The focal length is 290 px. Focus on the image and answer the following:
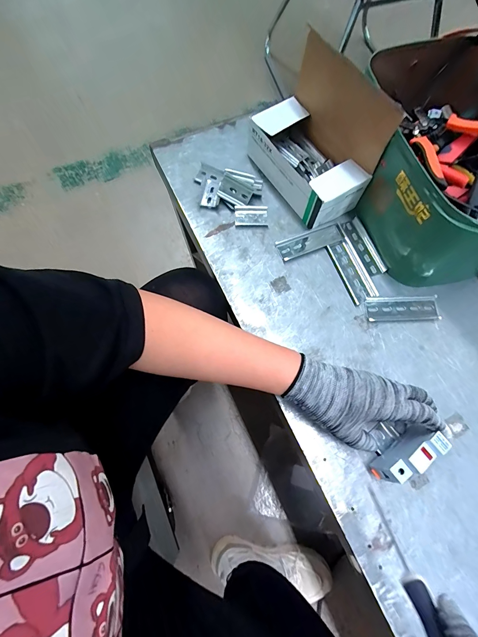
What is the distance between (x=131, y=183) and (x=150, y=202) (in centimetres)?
9.2

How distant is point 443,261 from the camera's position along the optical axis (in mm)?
392

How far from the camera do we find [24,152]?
804 millimetres

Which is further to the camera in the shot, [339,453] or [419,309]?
[419,309]

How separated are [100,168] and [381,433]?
115.4cm

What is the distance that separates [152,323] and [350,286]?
11.26 inches

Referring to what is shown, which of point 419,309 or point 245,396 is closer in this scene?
point 419,309

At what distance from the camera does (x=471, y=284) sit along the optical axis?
432 mm

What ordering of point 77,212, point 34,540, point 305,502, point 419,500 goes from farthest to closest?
point 77,212, point 305,502, point 419,500, point 34,540

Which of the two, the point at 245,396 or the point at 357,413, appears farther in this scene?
the point at 245,396

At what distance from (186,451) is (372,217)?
65.4 centimetres

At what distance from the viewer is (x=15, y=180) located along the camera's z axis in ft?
2.966

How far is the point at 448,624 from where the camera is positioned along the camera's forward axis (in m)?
0.198

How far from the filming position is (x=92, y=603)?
0.176 m

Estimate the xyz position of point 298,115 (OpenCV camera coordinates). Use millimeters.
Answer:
(90, -308, 444)

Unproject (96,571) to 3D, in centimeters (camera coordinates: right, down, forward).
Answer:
(-8.8, 15.8, 18.3)

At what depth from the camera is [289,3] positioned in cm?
118.8

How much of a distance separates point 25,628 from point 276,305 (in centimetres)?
35.6

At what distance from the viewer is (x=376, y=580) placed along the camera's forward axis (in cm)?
30.9

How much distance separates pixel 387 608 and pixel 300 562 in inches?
14.96

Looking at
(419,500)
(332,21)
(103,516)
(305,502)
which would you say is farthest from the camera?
(332,21)

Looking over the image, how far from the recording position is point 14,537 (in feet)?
0.483

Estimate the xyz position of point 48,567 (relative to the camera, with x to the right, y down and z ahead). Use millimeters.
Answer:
(-105, 137, 161)
